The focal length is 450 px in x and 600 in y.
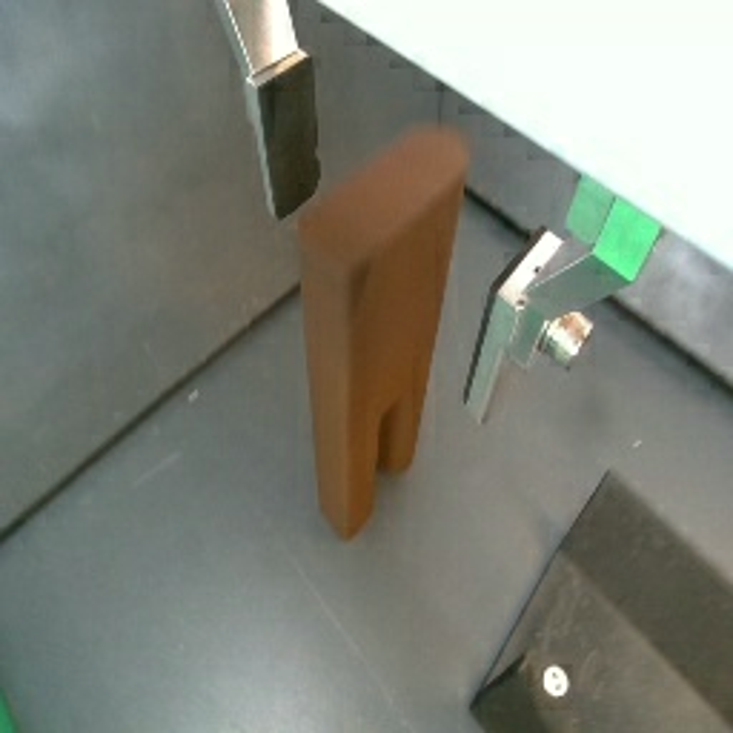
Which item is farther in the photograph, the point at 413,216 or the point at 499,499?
the point at 499,499

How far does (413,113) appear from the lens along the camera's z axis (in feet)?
1.186

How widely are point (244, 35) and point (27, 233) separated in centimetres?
17.9

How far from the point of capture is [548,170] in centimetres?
33.5

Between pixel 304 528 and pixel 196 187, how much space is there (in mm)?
168

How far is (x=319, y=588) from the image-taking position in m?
0.228

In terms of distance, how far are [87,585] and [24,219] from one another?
0.146 metres

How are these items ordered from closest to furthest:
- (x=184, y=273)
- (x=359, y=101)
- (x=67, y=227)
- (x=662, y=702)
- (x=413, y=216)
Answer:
(x=413, y=216), (x=662, y=702), (x=67, y=227), (x=184, y=273), (x=359, y=101)

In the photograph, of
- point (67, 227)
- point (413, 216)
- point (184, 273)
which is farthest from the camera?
point (184, 273)

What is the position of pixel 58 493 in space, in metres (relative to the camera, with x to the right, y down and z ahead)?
(-0.168, 0.054, 0.249)

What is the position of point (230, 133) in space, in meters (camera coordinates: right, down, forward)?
(-0.081, -0.112, 0.284)

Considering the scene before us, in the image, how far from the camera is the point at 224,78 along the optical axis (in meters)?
0.281

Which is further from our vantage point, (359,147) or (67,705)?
(359,147)

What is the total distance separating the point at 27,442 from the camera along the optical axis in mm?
235

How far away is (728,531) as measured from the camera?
0.245 meters

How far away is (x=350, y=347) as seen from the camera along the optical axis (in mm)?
140

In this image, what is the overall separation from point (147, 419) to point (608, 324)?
1.021 feet

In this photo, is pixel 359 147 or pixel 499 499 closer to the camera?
pixel 499 499

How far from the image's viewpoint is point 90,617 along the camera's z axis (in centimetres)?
22.0

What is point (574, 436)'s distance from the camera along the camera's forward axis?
27.1cm

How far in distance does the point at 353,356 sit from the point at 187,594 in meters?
0.148

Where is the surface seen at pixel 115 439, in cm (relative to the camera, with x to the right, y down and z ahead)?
(-14.2, 3.2, 26.1)

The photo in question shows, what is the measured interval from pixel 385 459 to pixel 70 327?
18.2 centimetres
